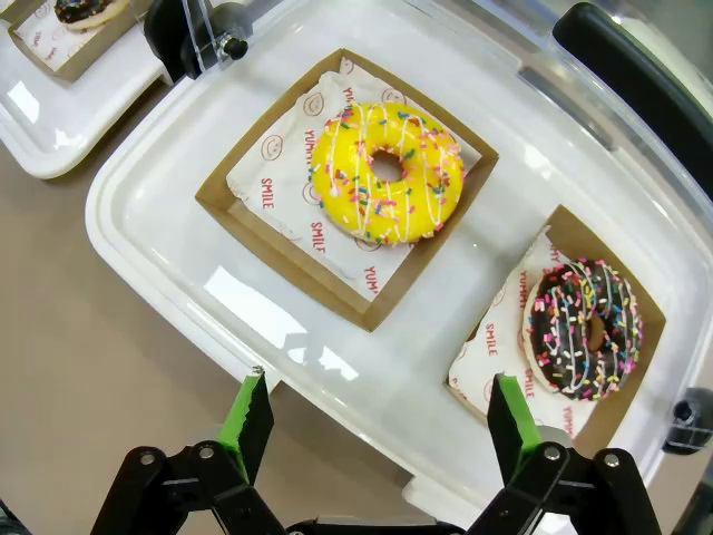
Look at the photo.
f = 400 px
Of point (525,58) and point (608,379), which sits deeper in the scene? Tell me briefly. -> That would be point (525,58).
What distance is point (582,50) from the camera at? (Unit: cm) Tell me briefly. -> About 7.4cm.
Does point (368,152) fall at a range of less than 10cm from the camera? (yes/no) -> No.
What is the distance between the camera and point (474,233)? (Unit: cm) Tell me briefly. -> Depth: 26.2cm.
